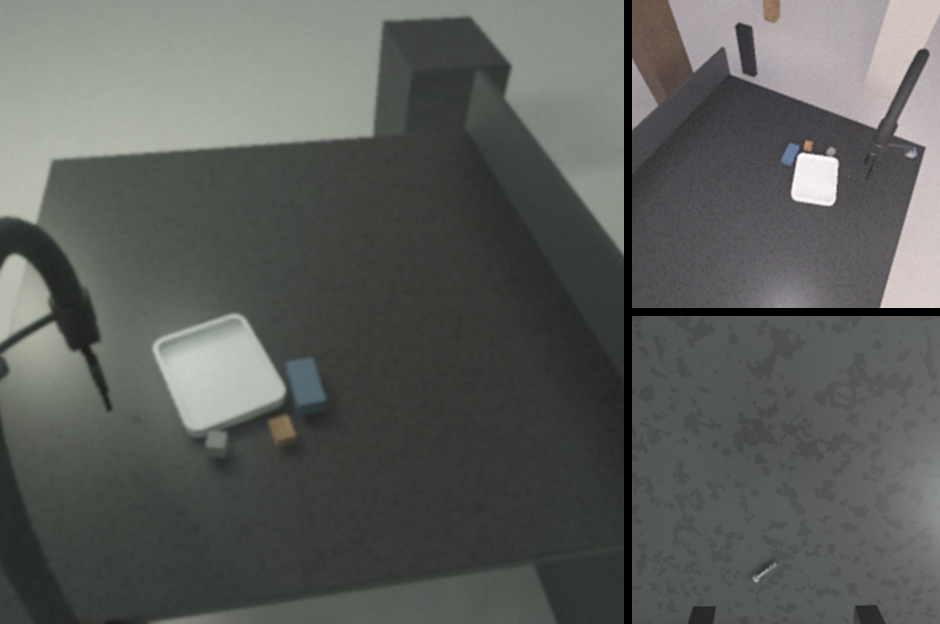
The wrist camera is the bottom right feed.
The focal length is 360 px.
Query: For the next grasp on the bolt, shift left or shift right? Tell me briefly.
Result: Pretty sure it's left.
